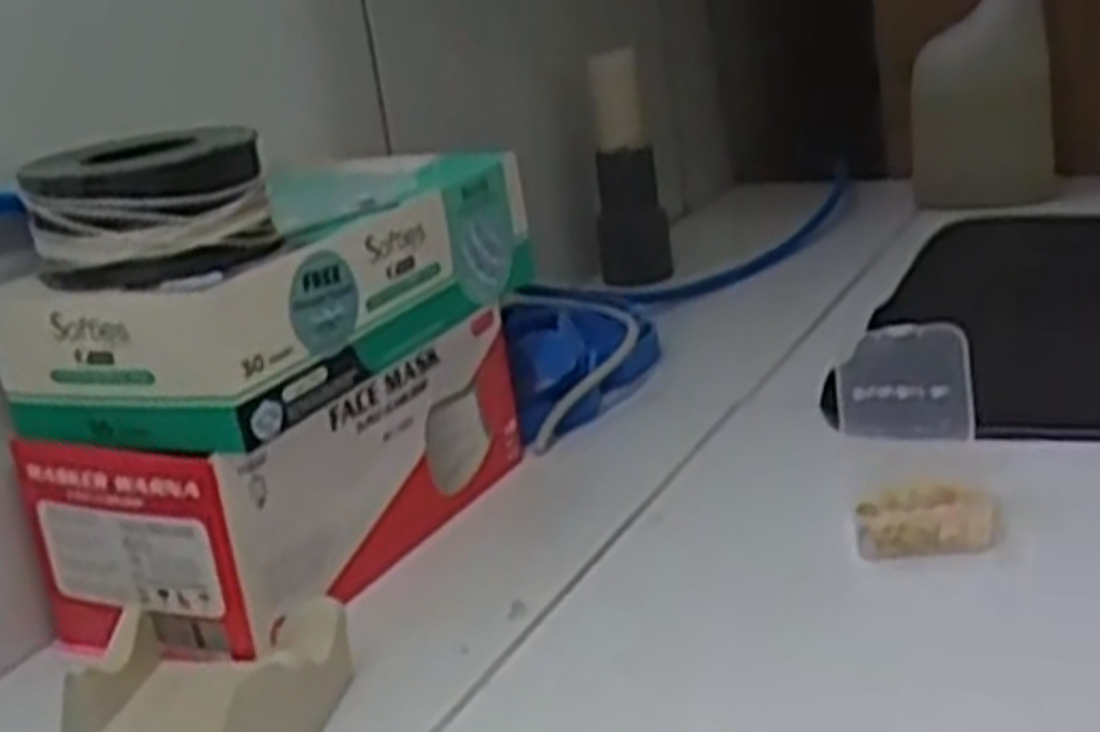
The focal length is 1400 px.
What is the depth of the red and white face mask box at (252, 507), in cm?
59.8
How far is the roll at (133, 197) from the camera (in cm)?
50.4
